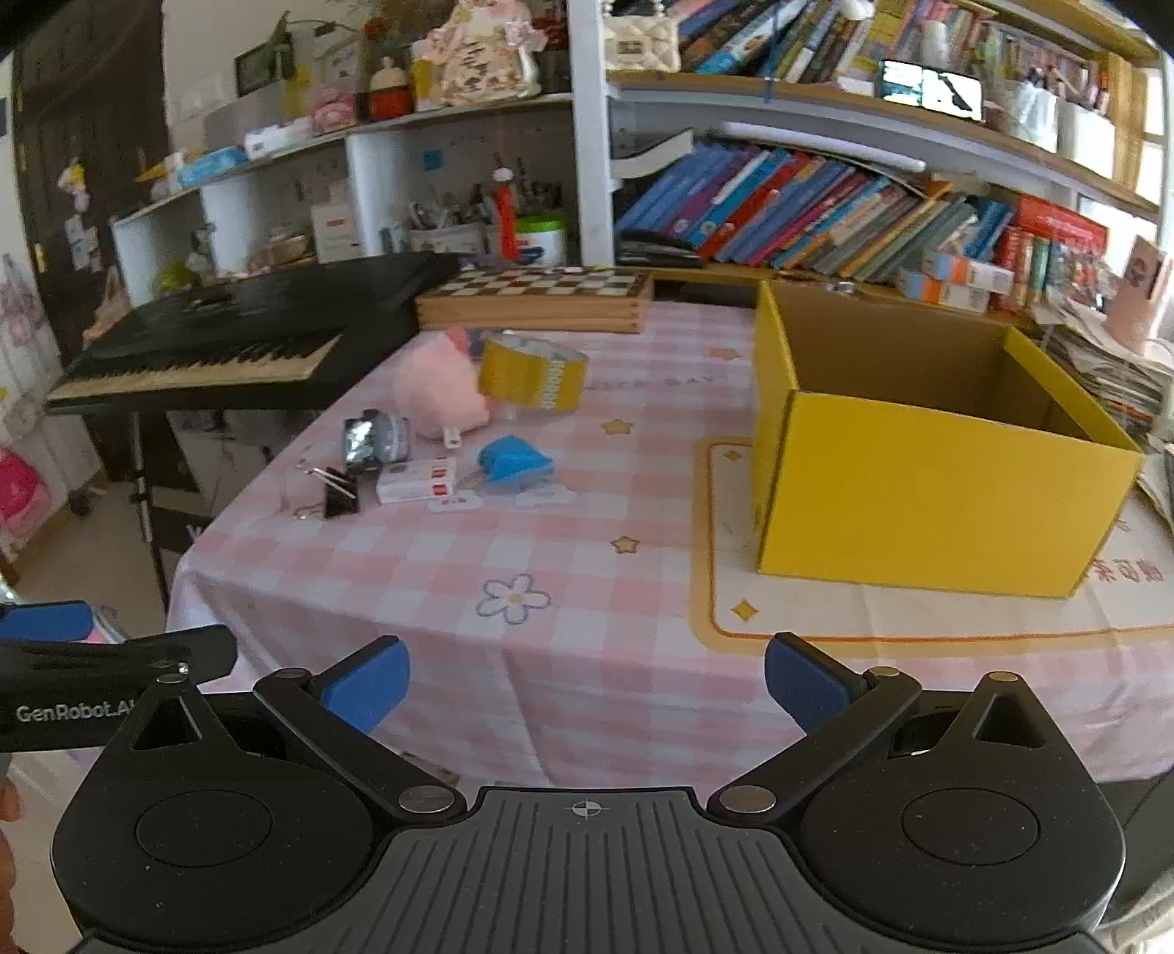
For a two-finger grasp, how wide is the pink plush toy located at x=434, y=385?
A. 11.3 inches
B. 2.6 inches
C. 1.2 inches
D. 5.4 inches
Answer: B. 2.6 inches
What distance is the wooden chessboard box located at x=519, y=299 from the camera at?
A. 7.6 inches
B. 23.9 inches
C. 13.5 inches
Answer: B. 23.9 inches
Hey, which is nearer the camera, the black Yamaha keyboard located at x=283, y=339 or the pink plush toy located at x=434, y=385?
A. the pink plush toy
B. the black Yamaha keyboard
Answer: A. the pink plush toy
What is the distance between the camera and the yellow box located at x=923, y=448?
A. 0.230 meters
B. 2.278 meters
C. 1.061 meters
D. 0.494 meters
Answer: A. 0.230 meters
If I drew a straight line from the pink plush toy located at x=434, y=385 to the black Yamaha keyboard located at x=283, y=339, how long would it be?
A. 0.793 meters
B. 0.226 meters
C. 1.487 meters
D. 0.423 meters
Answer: D. 0.423 meters
